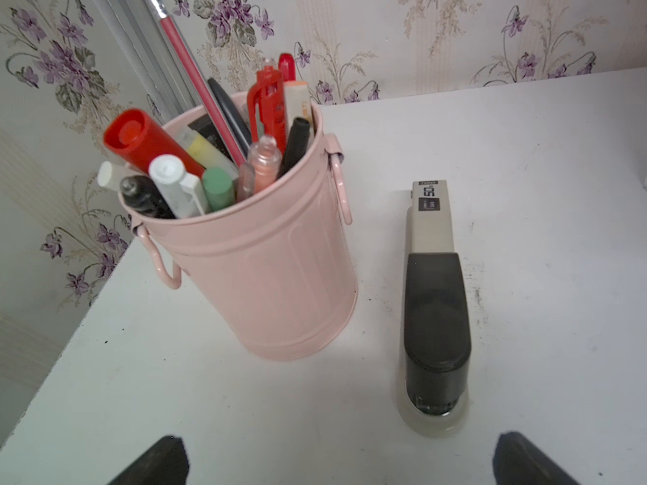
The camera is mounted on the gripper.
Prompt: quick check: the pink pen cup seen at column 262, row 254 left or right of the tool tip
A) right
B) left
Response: B) left

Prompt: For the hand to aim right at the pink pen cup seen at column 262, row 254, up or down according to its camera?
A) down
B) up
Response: B) up

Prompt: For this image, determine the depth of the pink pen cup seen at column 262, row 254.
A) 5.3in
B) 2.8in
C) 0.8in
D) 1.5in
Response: A) 5.3in

